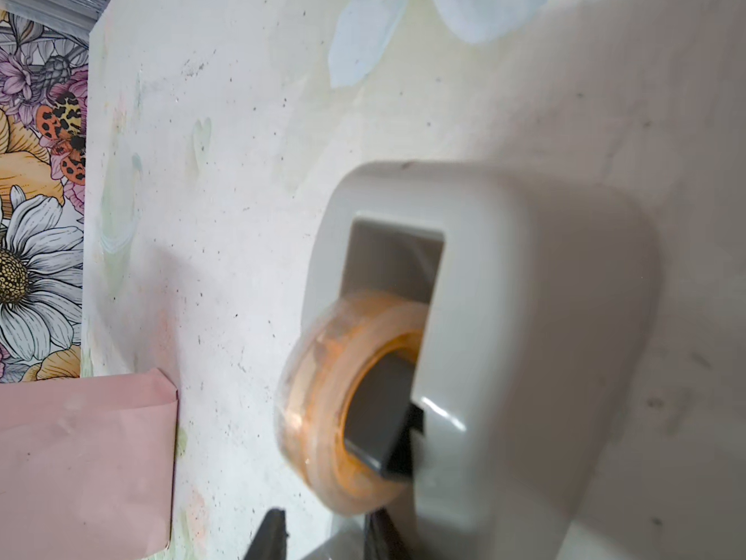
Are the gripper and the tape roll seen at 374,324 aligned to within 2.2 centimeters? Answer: no
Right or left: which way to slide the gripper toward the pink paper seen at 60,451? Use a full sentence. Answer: For alignment with the pink paper seen at 60,451, the direction of travel is left.
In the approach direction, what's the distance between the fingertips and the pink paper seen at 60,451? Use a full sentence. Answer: The approach depth from the fingertips to the pink paper seen at 60,451 is about 5.4 inches.
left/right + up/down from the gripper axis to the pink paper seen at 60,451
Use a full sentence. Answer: The sideways and vertical offset from the gripper's axis to the pink paper seen at 60,451 is 7.2 inches to the left and 4.5 inches down.
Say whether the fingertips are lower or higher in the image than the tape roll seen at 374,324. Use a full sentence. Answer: In the image, the fingertips appear lower than the tape roll seen at 374,324.
